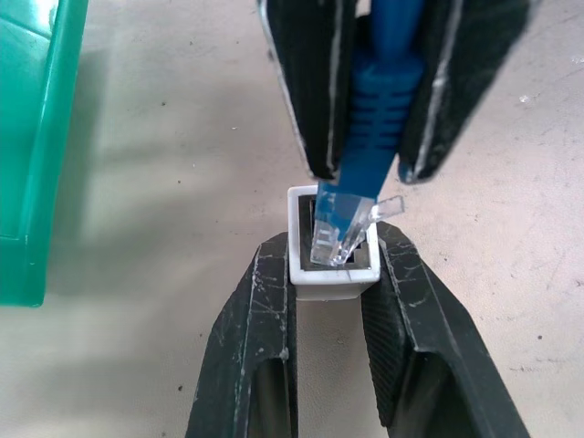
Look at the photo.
**Question:** From where this photo was taken, how far away is the spot at (224, 163)? Answer in cm. No need to be exact.
**Answer:** Approx. 12 cm.

**Question:** how far apart the spot at (520, 234) and the spot at (57, 353)
Answer in cm. No need to be exact.
**Answer:** Approx. 14 cm.

**Question:** The spot at (215, 271) and the spot at (350, 220): which one is nearer to the camera?
**Answer:** The spot at (350, 220).

**Question:** Check whether the distance from the camera to the spot at (520, 234) exceeds 23 cm.
**Answer:** No.

